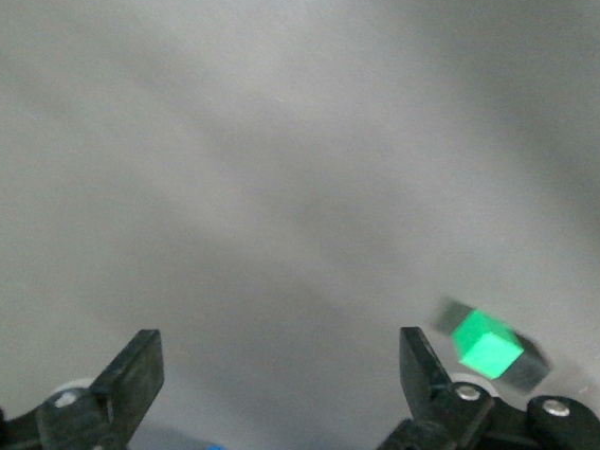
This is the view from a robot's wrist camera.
[request] How far must I push the gripper forward so the fingertips line up with the green cube? Use a full sentence.
[reply] In the pointing direction, the distance still to close between the jaws and the green cube is 159 millimetres.
[request] How far sideways must you move the gripper to be aligned with the green cube? Use a full sentence.
[reply] The arm's lateral step to align the jaws with the green cube is 155 millimetres to the right.
